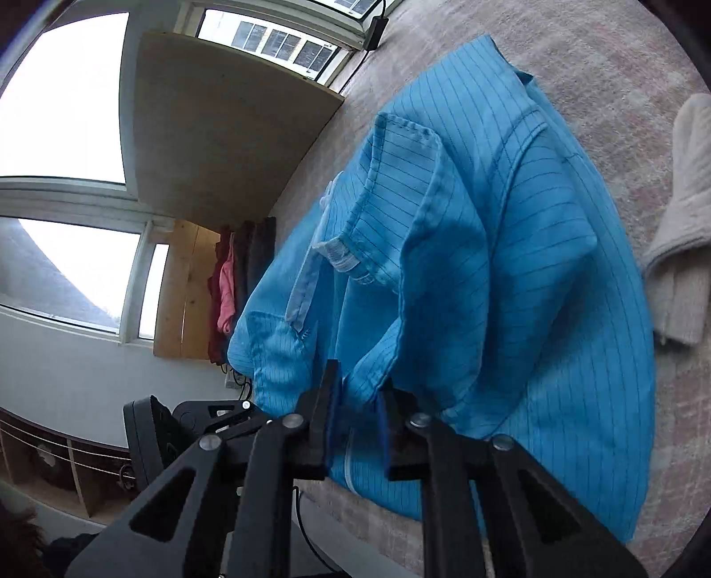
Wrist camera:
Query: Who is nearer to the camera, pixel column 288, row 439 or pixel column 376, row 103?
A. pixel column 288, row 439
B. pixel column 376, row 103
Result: A.
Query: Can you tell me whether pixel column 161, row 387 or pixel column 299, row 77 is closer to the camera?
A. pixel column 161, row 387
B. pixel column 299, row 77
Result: B.
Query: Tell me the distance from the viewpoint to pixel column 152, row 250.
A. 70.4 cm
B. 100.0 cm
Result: A.
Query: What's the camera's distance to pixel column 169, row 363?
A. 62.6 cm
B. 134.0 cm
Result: A.
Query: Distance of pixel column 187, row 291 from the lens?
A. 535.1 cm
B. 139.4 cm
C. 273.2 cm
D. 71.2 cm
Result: D.
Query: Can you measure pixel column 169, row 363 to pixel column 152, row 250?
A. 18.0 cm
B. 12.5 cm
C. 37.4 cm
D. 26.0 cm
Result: C.
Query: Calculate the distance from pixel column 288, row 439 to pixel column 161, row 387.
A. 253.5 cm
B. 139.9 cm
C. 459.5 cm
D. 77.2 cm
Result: D.
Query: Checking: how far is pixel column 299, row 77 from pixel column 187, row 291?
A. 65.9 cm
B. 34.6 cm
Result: A.
